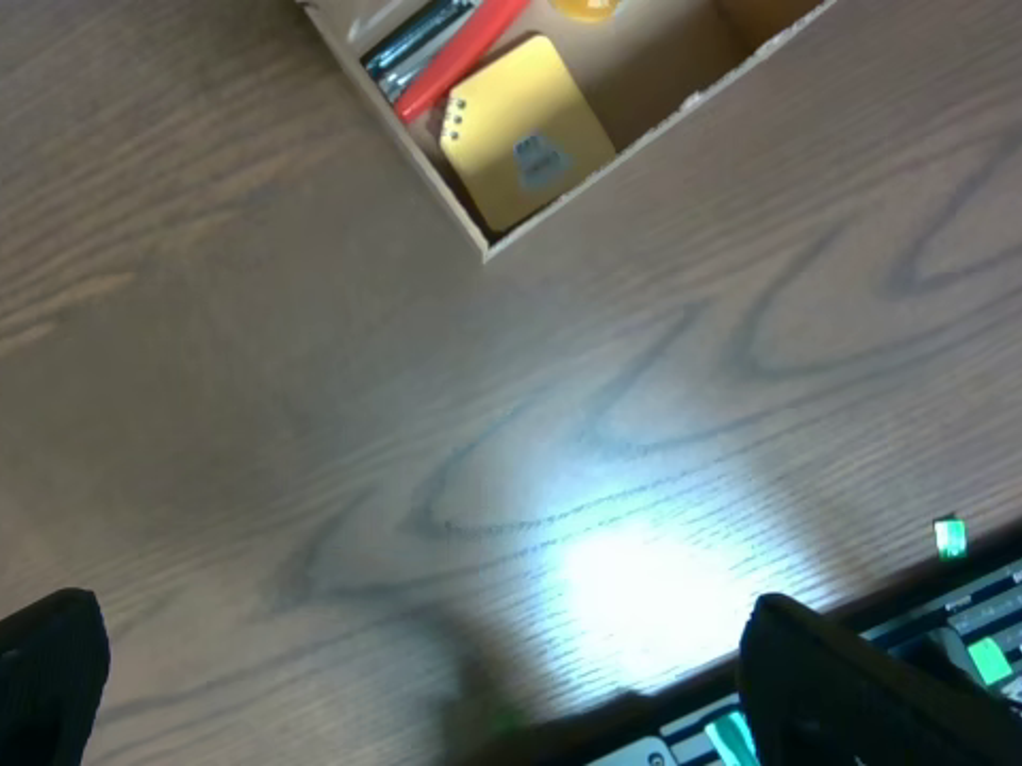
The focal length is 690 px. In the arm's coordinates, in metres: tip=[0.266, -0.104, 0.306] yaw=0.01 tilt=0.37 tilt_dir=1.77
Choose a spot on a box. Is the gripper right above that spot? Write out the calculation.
Box: pixel (654, 60)
Where the gripper would land: (453, 393)
Offset right in the image ≈ 0.107 m
Offset up in the image ≈ 0.187 m
Image right, in the arm's axes = (cos(yaw), sin(yaw)) = (cos(0.01), sin(0.01)) = (1.000, 0.010)
Image up, in the arm's axes = (-sin(yaw), cos(yaw)) = (-0.010, 1.000)
Move = offset right * image right + offset up * image up = 0.107 * (1.000, 0.010) + 0.187 * (-0.010, 1.000) = (0.105, 0.188) m
Target = tip + move = (0.266, -0.104) + (0.105, 0.188) = (0.371, 0.084) m
Length of the move = sqrt(0.105^2 + 0.188^2) = 0.215 m
Lined up (within 0.02 m)? 0.215 >= 0.02, so no
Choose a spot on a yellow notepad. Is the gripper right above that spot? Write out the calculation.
Yellow notepad: pixel (526, 145)
Where the gripper would land: (453, 393)
Offset right in the image ≈ 0.038 m
Offset up in the image ≈ 0.139 m
Image right, in the arm's axes = (cos(yaw), sin(yaw)) = (cos(0.01), sin(0.01)) = (1.000, 0.010)
Image up, in the arm's axes = (-sin(yaw), cos(yaw)) = (-0.010, 1.000)
Move = offset right * image right + offset up * image up = 0.038 * (1.000, 0.010) + 0.139 * (-0.010, 1.000) = (0.037, 0.139) m
Target = tip + move = (0.266, -0.104) + (0.037, 0.139) = (0.303, 0.035) m
Length of the move = sqrt(0.037^2 + 0.139^2) = 0.144 m
Lined up (within 0.02 m)? 0.144 >= 0.02, so no
